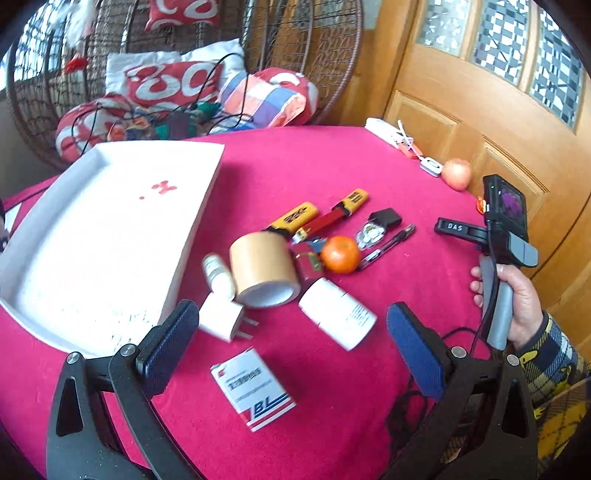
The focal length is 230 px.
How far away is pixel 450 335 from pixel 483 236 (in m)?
0.127

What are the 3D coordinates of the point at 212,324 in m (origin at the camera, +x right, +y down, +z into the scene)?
(-0.058, 0.060, 0.152)

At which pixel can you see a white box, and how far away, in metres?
(253, 387), 0.118 metres

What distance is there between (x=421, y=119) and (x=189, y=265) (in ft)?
2.377

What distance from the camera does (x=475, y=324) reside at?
0.691 ft

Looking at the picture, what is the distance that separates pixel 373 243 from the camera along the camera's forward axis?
0.863 ft

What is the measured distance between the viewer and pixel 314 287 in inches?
7.16

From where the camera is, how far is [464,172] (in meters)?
0.424

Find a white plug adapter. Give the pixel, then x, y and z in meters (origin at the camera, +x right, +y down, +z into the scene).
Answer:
(223, 321), at (-0.050, 0.057, 0.153)

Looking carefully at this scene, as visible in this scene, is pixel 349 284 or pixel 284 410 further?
pixel 349 284

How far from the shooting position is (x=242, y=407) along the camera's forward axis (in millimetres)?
107

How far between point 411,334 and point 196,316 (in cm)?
10.0

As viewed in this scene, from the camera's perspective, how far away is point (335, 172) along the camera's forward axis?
387 mm

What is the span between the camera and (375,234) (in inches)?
10.59

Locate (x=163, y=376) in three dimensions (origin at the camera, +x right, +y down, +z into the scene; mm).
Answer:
(-50, 52, 66)

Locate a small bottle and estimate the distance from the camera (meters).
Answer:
(218,275), 0.172 meters

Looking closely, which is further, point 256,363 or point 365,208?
point 365,208

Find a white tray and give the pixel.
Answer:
(74,206)

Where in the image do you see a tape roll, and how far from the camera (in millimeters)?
(262, 271), 166 millimeters

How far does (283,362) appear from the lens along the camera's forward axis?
0.164 m

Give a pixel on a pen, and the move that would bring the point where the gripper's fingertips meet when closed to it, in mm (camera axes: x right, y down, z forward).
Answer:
(388,245), offset (120, -30, 138)

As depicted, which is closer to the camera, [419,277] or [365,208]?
[419,277]

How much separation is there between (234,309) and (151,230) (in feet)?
0.469
